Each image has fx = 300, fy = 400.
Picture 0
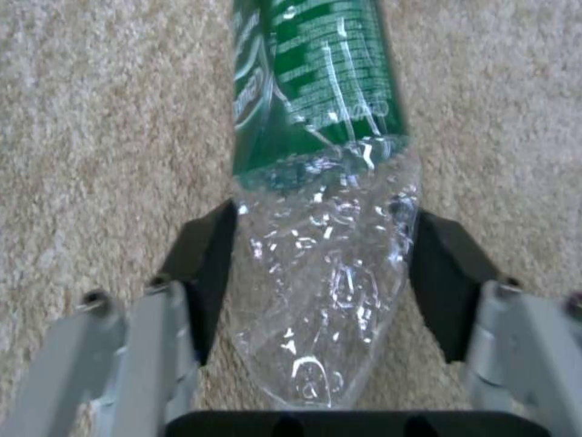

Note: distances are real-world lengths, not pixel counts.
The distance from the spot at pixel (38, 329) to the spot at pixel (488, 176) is 22 centimeters.
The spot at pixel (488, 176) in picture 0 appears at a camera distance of 14 centimeters.
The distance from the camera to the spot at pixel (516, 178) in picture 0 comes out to 14 centimeters.
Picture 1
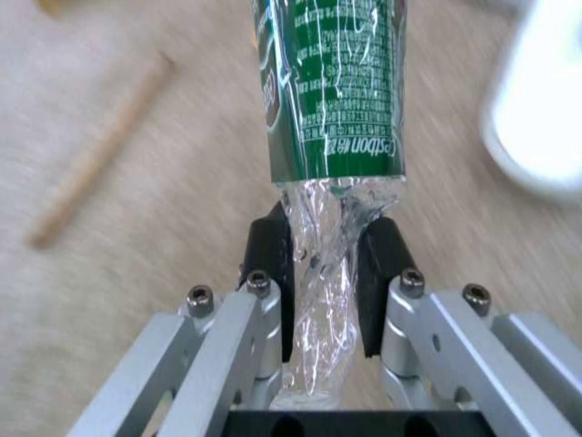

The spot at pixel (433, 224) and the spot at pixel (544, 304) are 9 centimeters apart.
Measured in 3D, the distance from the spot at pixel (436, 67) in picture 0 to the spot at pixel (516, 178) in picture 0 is 6 centimeters.
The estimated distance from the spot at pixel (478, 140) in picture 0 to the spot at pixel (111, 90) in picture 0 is 19 centimeters.
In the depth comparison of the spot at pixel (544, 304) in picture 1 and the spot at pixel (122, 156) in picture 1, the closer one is the spot at pixel (544, 304) in picture 1.
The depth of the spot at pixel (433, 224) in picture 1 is 26 centimeters.
